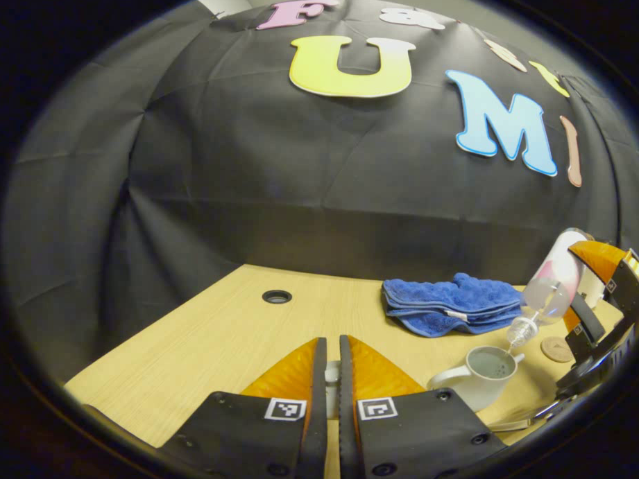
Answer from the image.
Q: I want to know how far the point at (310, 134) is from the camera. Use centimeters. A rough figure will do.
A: Depth: 45 cm.
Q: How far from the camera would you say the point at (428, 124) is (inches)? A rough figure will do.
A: About 16 in from the camera.
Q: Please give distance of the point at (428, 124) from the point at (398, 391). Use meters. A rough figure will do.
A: Somewhere around 0.57 m.
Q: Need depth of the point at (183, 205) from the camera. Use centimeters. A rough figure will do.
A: Depth: 52 cm.
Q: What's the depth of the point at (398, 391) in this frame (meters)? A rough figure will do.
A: Maybe 0.07 m.
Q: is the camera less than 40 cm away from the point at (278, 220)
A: no
